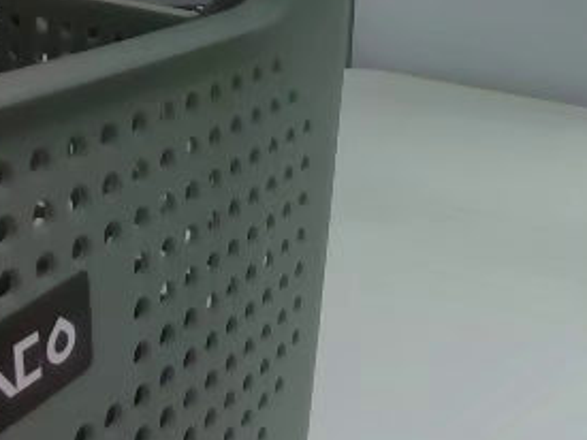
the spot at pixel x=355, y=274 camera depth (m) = 0.551
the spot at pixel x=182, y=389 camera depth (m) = 0.303
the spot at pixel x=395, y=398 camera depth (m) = 0.449
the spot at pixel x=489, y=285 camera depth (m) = 0.544
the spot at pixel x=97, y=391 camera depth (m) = 0.270
